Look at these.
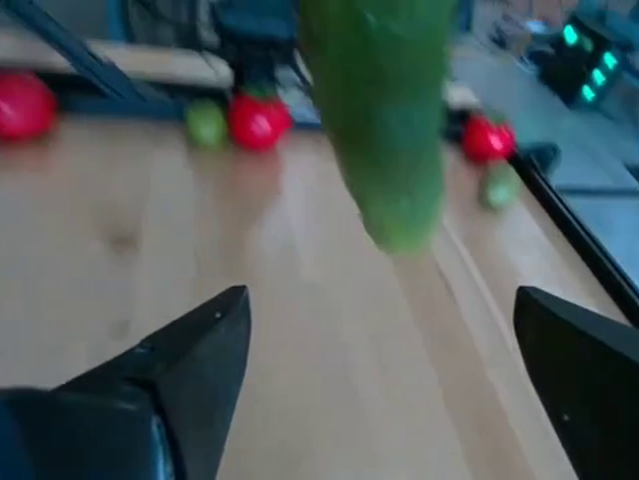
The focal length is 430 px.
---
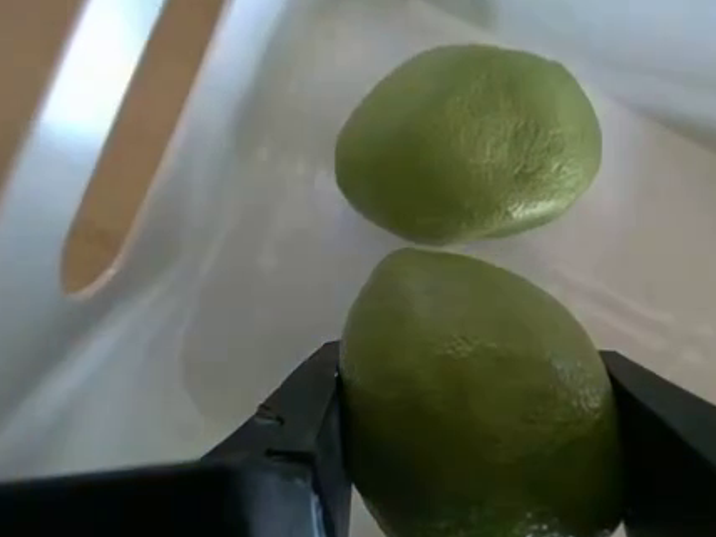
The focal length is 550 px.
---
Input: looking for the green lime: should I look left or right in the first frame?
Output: left
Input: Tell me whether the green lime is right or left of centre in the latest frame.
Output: right
